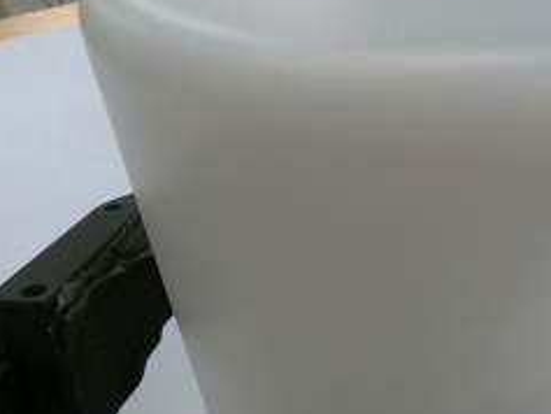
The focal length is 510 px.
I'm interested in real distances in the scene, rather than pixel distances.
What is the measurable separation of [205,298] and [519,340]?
38 mm

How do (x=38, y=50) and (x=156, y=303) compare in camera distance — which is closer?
(x=156, y=303)

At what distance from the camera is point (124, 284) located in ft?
0.26

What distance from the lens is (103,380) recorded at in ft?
0.25

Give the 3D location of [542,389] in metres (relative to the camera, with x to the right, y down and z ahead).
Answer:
(0.035, 0.024, 0.063)

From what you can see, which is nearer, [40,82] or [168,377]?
[168,377]

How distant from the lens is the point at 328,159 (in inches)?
1.73

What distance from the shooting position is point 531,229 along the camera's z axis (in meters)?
0.04

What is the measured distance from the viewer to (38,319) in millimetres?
69

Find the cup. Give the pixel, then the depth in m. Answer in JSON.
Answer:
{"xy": [428, 215], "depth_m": 0.045}

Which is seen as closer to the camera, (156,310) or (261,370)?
(261,370)

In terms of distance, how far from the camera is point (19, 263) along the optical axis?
0.646ft

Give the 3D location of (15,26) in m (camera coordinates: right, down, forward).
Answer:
(-0.190, -0.133, 0.397)

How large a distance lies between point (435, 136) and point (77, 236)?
0.06 m

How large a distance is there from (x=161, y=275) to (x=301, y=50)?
0.05 m

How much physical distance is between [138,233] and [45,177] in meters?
0.17

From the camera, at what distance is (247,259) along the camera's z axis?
0.06 metres

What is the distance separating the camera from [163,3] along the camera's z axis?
51 mm
